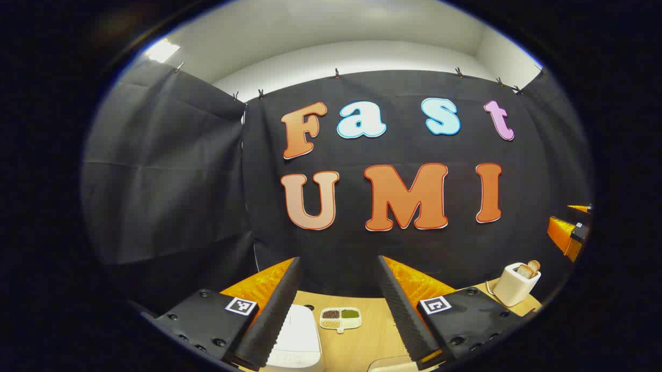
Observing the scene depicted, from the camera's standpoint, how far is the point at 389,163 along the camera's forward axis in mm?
709

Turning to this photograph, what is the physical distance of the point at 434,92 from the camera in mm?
647

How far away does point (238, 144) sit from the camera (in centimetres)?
104.1

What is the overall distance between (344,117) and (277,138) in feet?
1.40

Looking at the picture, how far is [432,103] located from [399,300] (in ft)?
3.01

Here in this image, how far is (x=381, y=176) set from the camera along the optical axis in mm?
712

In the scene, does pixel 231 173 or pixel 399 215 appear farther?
pixel 231 173

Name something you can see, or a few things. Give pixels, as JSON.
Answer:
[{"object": "white rice cooker", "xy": [294, 338]}, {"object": "white toaster", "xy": [515, 283]}]

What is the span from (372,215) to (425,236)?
0.26 metres

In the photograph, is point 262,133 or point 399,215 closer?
point 399,215

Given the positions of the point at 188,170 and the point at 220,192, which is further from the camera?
the point at 220,192

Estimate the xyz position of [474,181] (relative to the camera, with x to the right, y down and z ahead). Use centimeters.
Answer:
(62.5, -2.8, 55.6)

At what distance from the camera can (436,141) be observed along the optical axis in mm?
635

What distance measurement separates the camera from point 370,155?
0.74 m

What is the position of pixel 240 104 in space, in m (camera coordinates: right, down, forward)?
(-0.718, -0.734, 1.070)

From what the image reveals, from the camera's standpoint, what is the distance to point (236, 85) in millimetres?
1189

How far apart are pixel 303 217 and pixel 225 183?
52.4 centimetres

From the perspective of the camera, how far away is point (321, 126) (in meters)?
0.86
